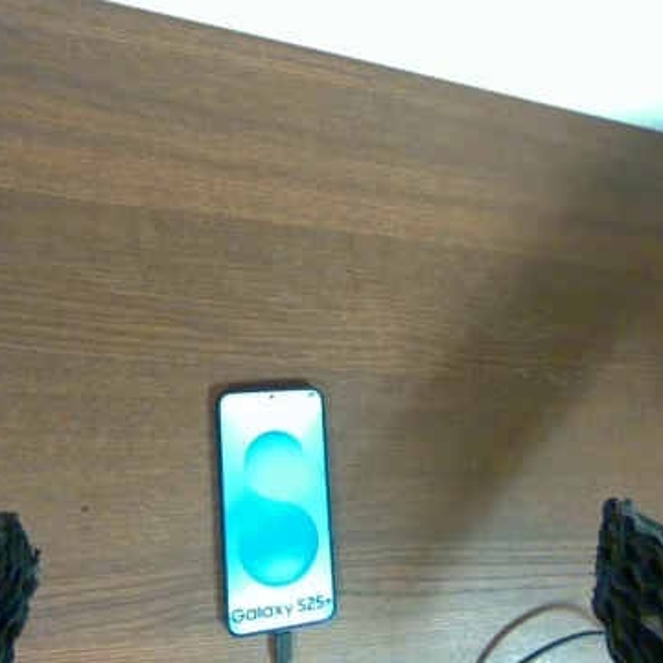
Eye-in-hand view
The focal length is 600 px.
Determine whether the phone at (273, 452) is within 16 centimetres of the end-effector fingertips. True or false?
false
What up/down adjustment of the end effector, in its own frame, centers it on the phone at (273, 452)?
down by 18.0 centimetres
